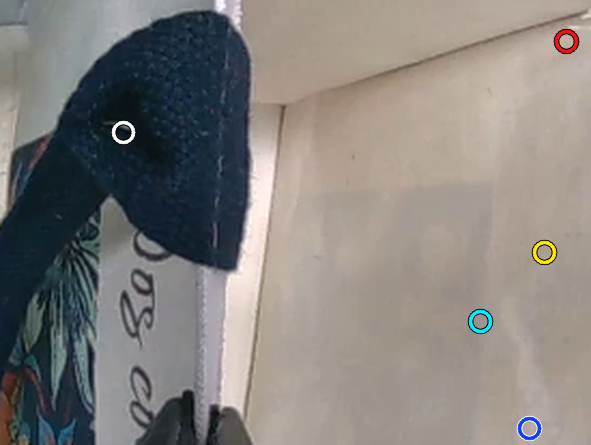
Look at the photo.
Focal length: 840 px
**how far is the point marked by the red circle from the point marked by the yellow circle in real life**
6.2 cm

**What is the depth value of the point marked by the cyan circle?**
28.5 cm

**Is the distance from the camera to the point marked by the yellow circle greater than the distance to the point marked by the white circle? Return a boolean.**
True

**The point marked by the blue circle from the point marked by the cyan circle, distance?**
4.1 cm

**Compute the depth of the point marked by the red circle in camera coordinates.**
25.5 cm

